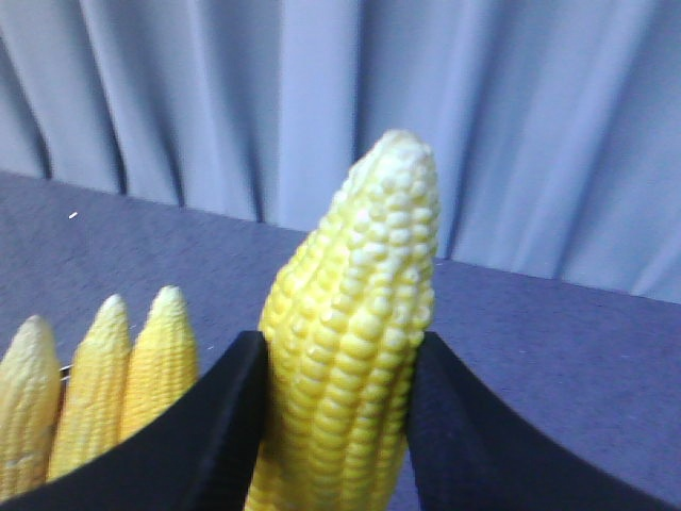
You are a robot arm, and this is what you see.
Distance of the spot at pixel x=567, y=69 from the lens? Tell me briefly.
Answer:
About 484 mm from the camera.
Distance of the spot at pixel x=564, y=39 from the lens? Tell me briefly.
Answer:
About 475 mm from the camera.
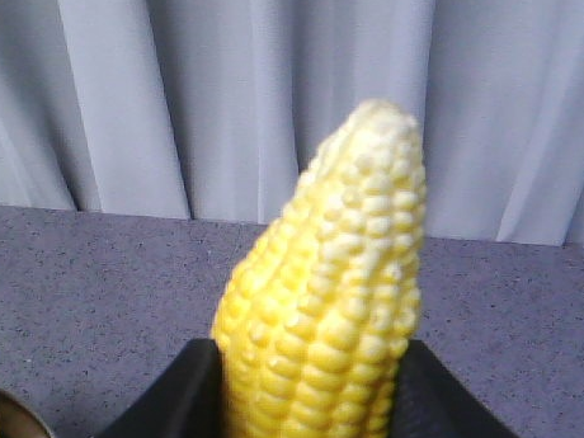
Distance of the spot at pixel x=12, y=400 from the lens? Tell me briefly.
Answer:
About 382 mm from the camera.
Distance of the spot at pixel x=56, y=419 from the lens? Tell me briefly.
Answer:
About 529 mm from the camera.
